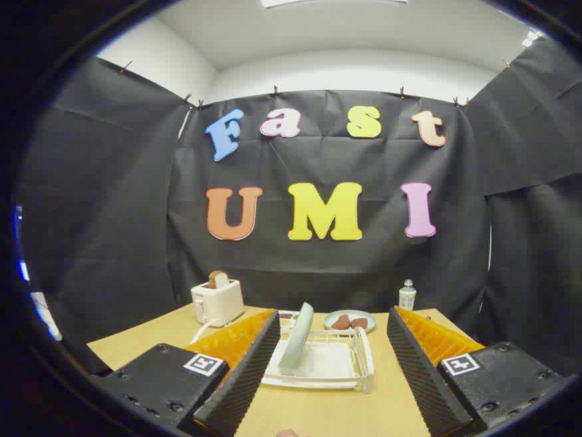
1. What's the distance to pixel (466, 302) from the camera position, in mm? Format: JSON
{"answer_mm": 755}
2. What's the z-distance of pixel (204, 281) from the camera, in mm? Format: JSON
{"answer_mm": 1057}
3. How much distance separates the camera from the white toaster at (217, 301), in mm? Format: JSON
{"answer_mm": 670}
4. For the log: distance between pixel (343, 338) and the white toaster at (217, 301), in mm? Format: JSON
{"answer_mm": 444}
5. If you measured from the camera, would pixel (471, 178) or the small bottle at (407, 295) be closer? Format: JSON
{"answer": "small bottle at (407, 295)"}
